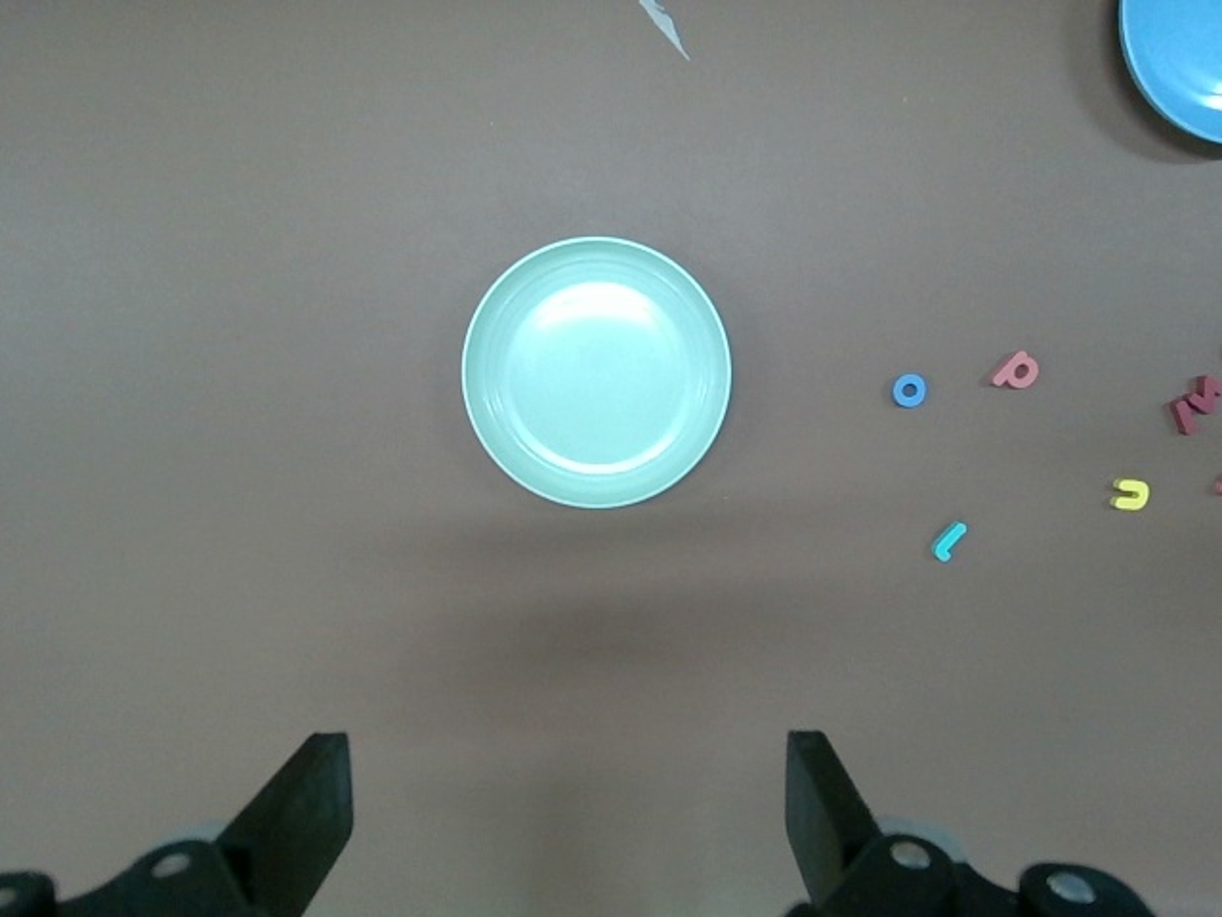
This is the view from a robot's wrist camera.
The span of the green plate from edge to edge is twenty centimetres.
The green plate is at a depth of fifty-six centimetres.
